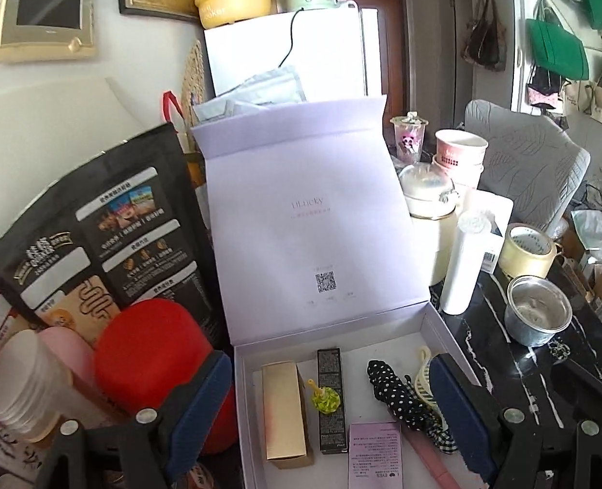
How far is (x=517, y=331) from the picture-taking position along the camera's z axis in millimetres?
279

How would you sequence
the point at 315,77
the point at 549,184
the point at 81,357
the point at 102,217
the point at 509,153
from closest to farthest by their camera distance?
the point at 81,357, the point at 102,217, the point at 549,184, the point at 509,153, the point at 315,77

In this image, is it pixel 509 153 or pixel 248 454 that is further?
pixel 509 153

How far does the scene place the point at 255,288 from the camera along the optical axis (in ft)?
1.005

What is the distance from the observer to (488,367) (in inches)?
10.89

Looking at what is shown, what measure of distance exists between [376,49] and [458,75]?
225.4 centimetres

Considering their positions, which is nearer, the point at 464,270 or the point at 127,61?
the point at 464,270

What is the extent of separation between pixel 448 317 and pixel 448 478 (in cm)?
21.2

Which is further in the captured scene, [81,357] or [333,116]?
[333,116]

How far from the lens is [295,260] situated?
313mm

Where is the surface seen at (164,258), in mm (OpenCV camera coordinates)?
(-132, 11, 267)

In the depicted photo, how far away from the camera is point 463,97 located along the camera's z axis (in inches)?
89.40

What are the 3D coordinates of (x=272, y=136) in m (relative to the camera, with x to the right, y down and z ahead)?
(-0.035, -0.129, 0.339)

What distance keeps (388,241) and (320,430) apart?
8.25 inches

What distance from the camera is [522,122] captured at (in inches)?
21.45

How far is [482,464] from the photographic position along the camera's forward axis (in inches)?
2.12

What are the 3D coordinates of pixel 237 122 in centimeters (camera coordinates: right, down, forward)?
(-7.2, -13.6, 30.7)

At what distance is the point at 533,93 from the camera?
46.43 inches

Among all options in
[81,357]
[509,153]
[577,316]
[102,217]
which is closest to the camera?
[81,357]

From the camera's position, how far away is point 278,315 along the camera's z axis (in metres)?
0.300

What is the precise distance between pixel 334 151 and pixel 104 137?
356 mm

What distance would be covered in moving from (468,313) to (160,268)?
377 millimetres

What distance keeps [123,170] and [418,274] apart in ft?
1.044
